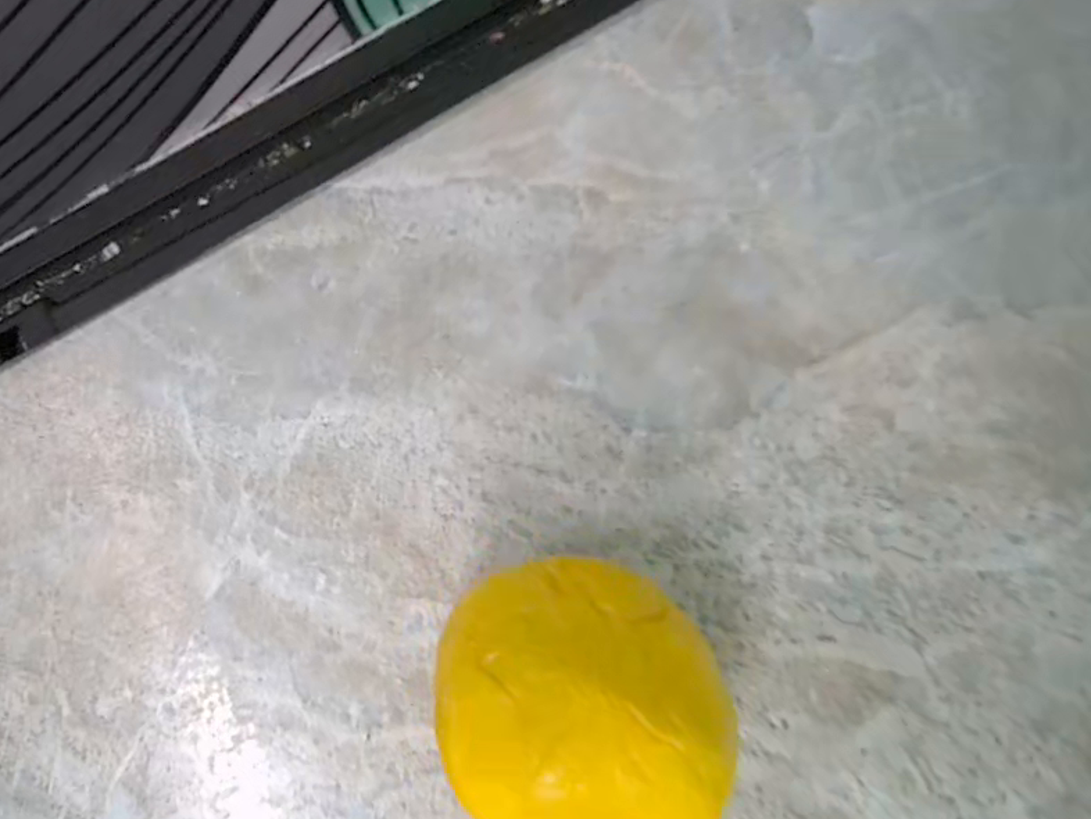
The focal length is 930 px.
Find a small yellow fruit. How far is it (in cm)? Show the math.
Location: (586, 726)
Edges: (441, 754), (722, 681)
Size in pixels = √((722 − 441)² + (754 − 681)²) = 290 px
True size ≈ 4.9 cm
Depth = focal length × true size ÷ size in pixels = 930 × 4.9 ÷ 290 = 15.7 cm
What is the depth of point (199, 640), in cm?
21.7
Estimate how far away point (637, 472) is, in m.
0.203
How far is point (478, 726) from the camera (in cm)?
15.3
